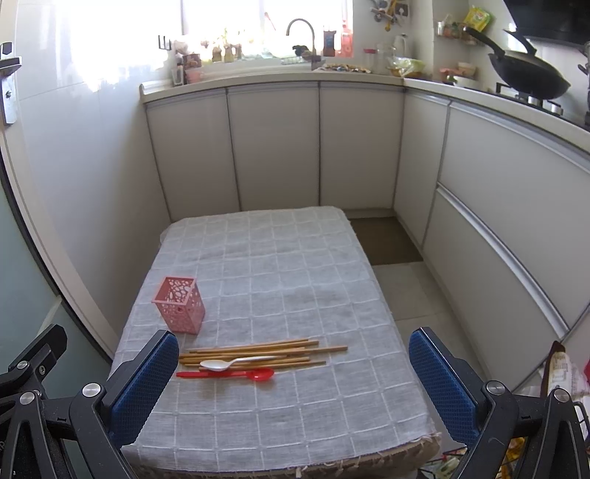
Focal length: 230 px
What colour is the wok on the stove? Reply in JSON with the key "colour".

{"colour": "black"}

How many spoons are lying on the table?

Two spoons

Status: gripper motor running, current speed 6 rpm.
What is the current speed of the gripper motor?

6 rpm

Find which of pixel x=243, y=442 and the pink perforated holder at x=180, y=310 lies farther from the camera.

The pink perforated holder at x=180, y=310.

Quick check: how far is pixel x=312, y=63 from the pink perforated holder at x=180, y=310? I need it in inches.

approx 56.4 inches

is the grey checked tablecloth at x=295, y=423 more distant from the lens than the white plastic spoon at x=215, y=365

no

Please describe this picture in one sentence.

A gripper faces a cloth-covered table in a kitchen, with a pink perforated holder, chopsticks and two spoons lying on the cloth.

How far away from the viewer does pixel x=417, y=170 sit? I need it in inches.

Depth: 41.4 inches.

